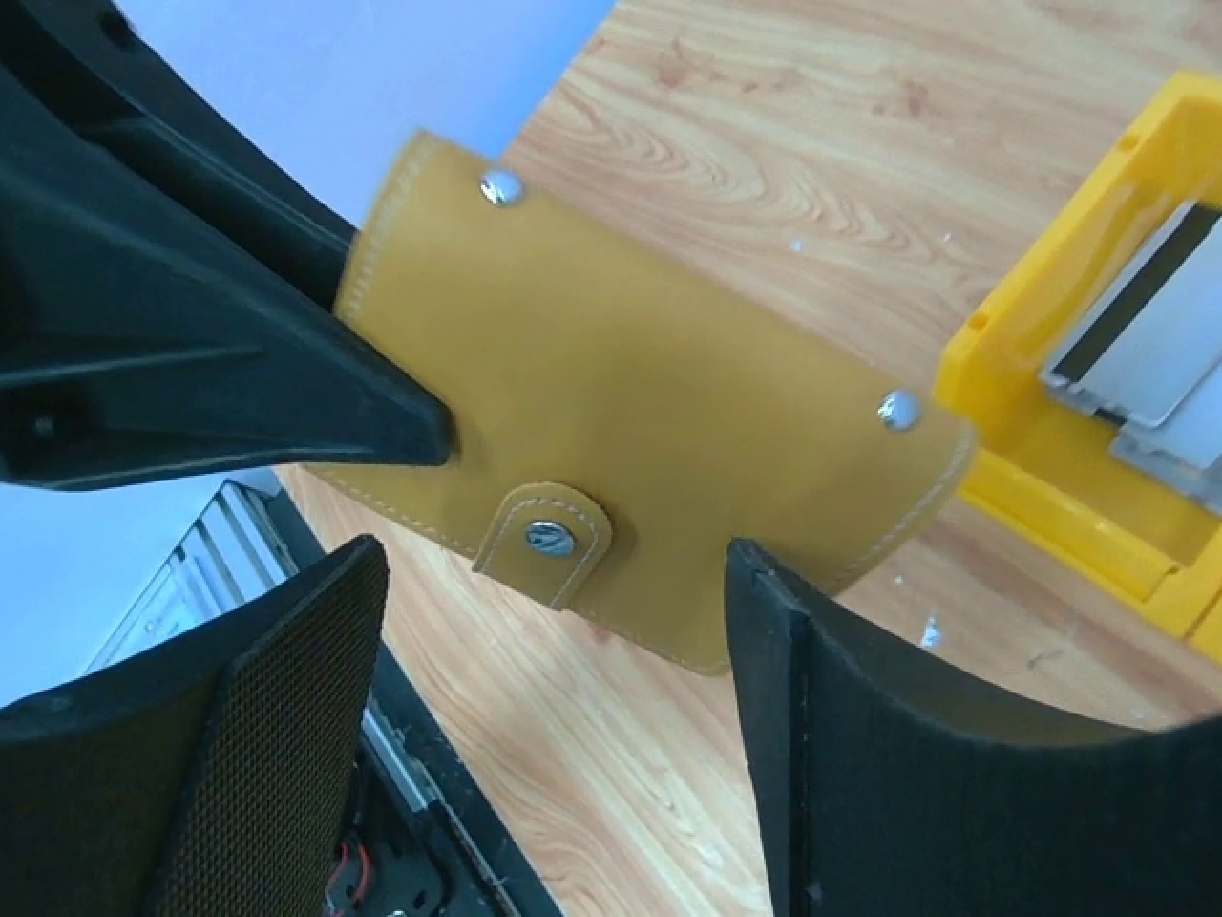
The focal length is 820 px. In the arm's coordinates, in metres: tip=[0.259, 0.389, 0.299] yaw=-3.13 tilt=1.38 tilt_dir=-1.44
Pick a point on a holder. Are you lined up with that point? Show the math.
Holder: at (646, 423)
Going straight down, the gripper lands at: (595, 584)
Gap right in the picture ≈ 0.023 m
Gap up in the picture ≈ 0.018 m
Picture right, in the arm's axes = (cos(yaw), sin(yaw)) = (cos(-3.13), sin(-3.13)) = (-1.000, -0.012)
Picture up, in the arm's axes = (-sin(yaw), cos(yaw)) = (0.012, -1.000)
Move = gap right × picture right + gap up × picture up = 0.023 × (-1.000, -0.012) + 0.018 × (0.012, -1.000) = (-0.023, -0.018) m
Goal = tip + move = (0.259, 0.389) + (-0.023, -0.018) = (0.236, 0.371) m
Length of the move = √((-0.023)² + (-0.018)²) = 0.029 m
Lined up (within 0.02 m)? 0.029 ≥ 0.02, so no
